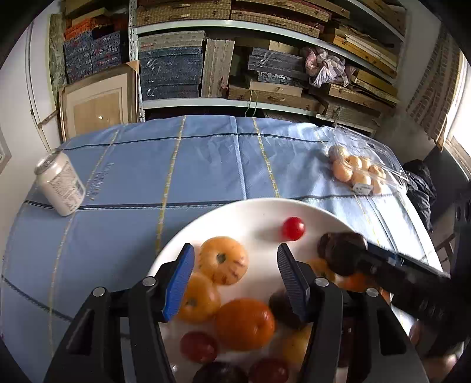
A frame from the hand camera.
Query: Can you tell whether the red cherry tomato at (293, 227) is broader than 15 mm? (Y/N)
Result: Y
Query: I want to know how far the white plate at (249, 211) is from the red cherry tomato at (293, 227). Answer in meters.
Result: 0.051 m
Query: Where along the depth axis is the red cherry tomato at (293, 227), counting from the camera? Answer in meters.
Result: 0.190 m
